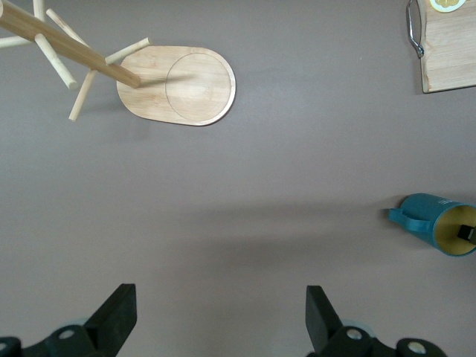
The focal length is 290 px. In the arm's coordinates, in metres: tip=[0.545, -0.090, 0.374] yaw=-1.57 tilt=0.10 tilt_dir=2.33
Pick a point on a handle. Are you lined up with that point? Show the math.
Handle: at (419, 226)
Going straight down, the gripper lands at: (249, 182)
Offset right in the image ≈ 0.261 m
Offset up in the image ≈ -0.054 m
Image right, in the arm's axes = (cos(yaw), sin(yaw)) = (cos(-1.57), sin(-1.57)) = (0.001, -1.000)
Image up, in the arm's axes = (-sin(yaw), cos(yaw)) = (1.000, 0.001)
Move = offset right × image right + offset up × image up = 0.261 × (0.001, -1.000) + (-0.054) × (1.000, 0.001) = (-0.054, -0.261) m
Goal = tip + move = (0.545, -0.090) + (-0.054, -0.261) = (0.491, -0.351) m
Length of the move = √((-0.054)² + (-0.261)²) = 0.267 m
Lined up (within 0.02 m)? 0.267 ≥ 0.02, so no
